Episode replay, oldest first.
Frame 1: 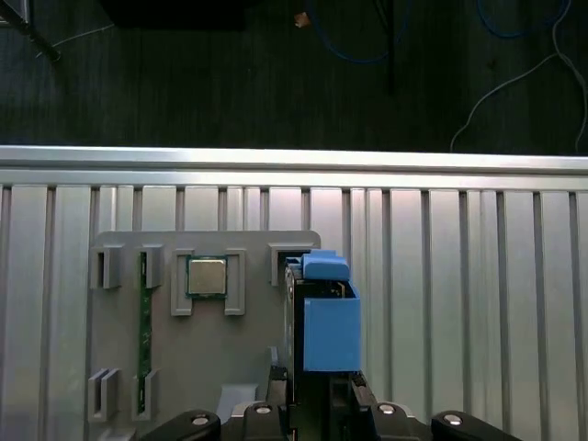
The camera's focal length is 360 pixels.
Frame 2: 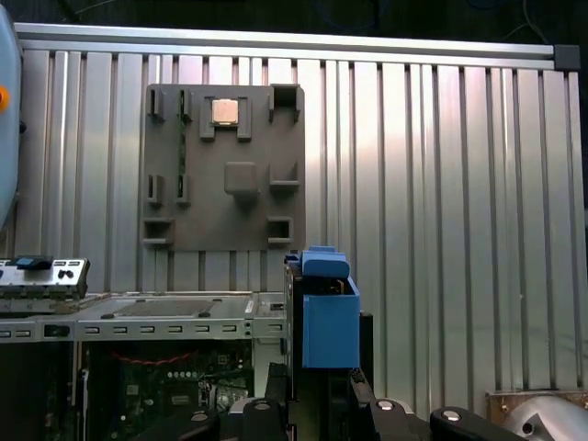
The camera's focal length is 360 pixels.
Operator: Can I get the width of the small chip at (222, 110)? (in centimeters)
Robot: Approximately 3.2cm
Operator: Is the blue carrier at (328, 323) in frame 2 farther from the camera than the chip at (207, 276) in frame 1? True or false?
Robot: False
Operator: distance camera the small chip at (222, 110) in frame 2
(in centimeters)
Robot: Approximately 45.9cm
